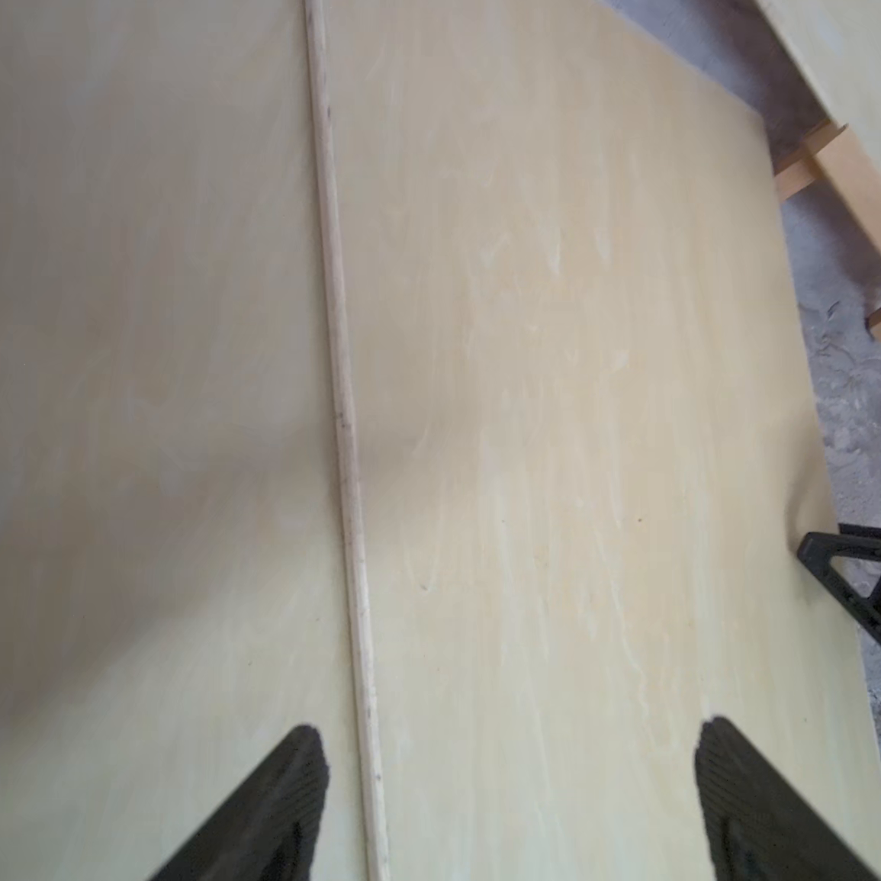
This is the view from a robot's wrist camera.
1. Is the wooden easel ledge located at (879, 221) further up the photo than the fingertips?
Yes.
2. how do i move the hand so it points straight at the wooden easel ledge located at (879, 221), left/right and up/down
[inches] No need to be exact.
Right 9 inches, up 2 inches.
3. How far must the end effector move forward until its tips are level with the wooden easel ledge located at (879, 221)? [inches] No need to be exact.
Approx. 11 inches.
